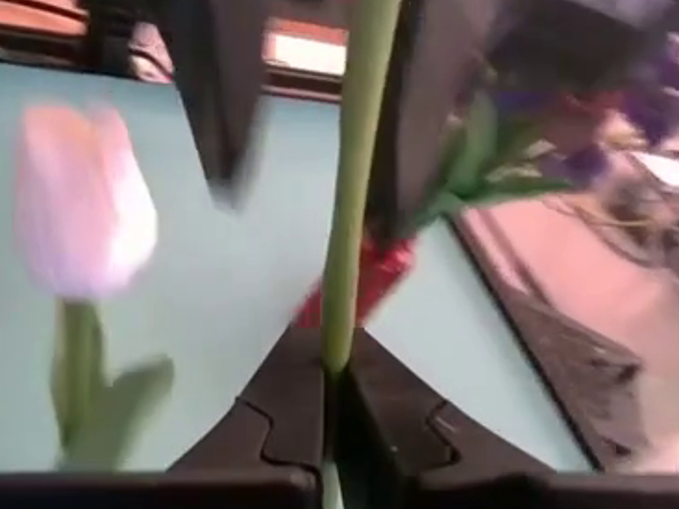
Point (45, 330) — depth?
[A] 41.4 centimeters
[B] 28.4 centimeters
A
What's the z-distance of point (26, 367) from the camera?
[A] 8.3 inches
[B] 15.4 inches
B
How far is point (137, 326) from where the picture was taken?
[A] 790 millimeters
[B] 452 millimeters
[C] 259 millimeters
B
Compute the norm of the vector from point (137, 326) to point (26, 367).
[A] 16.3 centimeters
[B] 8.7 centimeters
B
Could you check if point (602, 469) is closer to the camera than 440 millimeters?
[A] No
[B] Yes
A
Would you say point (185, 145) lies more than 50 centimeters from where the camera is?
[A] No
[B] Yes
B
